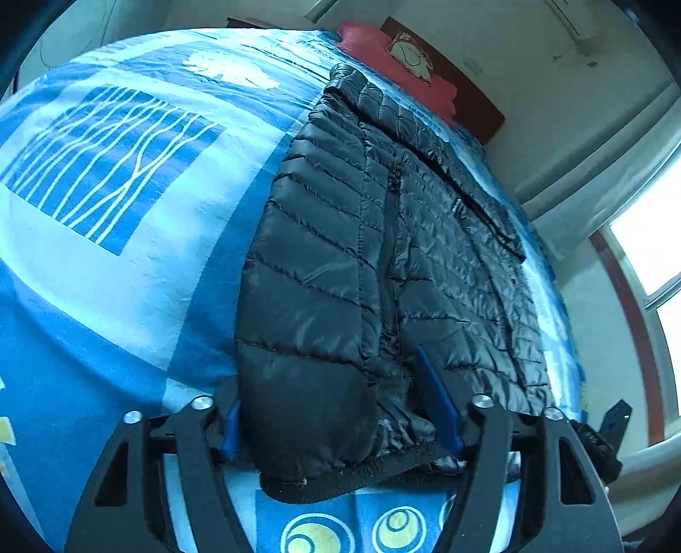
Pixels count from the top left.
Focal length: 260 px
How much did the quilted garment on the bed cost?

The photo doesn't show a price, so I can't tell what it cost.

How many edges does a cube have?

A cube has 12 edges.

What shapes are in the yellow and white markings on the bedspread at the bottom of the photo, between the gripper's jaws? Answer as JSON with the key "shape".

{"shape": "circles"}

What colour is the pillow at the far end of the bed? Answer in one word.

Red

I want to know how far the spot at x=529, y=300 is from the camera. Give it in millimetres.

412 mm

